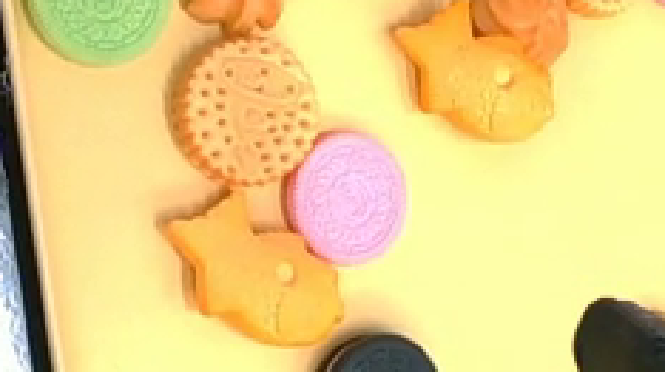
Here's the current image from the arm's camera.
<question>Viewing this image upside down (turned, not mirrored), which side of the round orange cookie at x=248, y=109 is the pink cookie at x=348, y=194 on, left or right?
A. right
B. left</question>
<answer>B. left</answer>
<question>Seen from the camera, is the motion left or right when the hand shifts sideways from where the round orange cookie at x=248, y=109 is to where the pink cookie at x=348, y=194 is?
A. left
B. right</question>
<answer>B. right</answer>
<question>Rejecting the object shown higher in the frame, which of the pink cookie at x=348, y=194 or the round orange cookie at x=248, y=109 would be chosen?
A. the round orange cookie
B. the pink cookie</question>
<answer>B. the pink cookie</answer>
